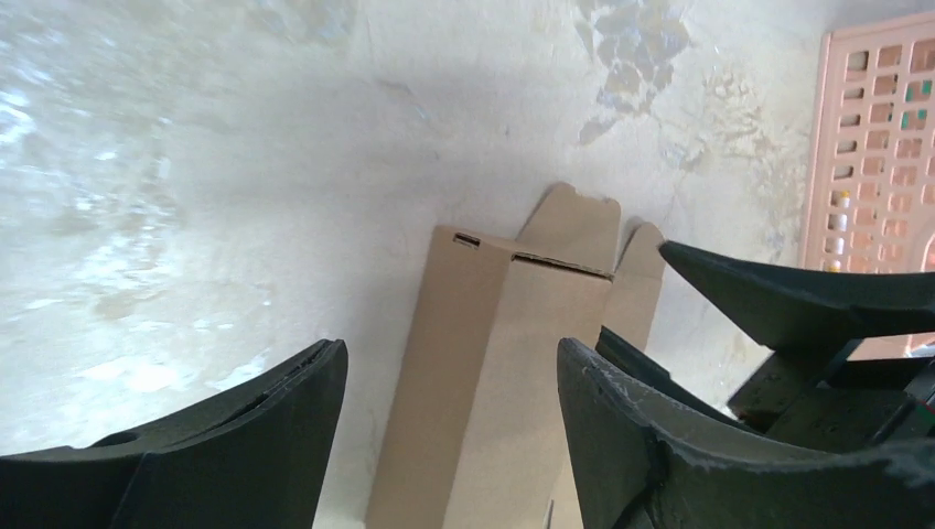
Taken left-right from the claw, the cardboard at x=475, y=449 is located 0.8 centimetres right.
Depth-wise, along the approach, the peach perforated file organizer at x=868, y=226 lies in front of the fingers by 20.8 centimetres.
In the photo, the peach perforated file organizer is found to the right of the gripper.
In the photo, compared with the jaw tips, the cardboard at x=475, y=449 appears lower.
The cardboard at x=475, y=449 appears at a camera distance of 18.9 centimetres.
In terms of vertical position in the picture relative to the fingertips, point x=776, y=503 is further down.
